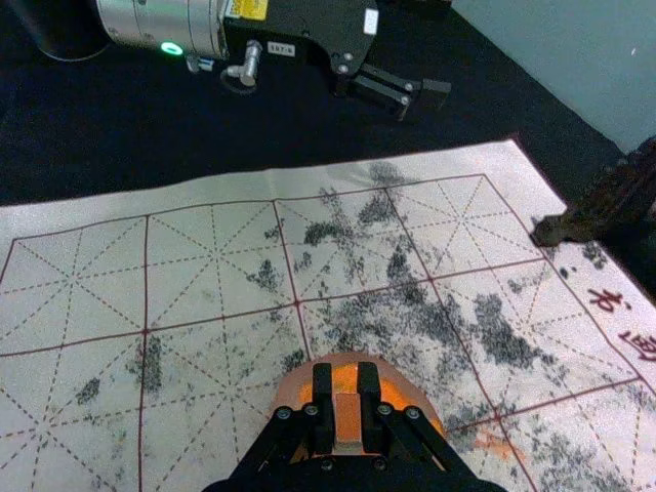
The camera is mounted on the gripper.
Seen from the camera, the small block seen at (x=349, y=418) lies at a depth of 0.14 m.
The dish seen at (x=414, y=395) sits 0.22 m from the camera.
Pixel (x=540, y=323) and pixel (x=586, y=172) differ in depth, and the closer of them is pixel (x=540, y=323).
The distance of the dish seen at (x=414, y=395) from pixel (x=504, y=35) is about 0.51 m.
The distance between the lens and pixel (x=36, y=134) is 0.37 m.
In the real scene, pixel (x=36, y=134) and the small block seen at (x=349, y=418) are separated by 0.40 m, point to point.
